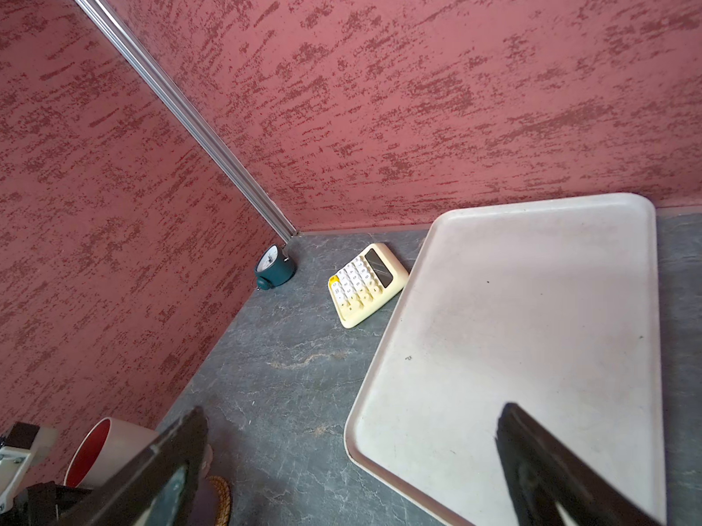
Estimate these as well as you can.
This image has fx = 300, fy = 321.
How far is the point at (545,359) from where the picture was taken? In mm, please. ~305 mm
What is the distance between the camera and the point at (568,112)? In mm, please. ~325 mm
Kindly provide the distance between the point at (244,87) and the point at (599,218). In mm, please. ~583 mm
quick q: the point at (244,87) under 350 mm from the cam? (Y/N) N
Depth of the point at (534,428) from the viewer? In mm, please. ~80 mm
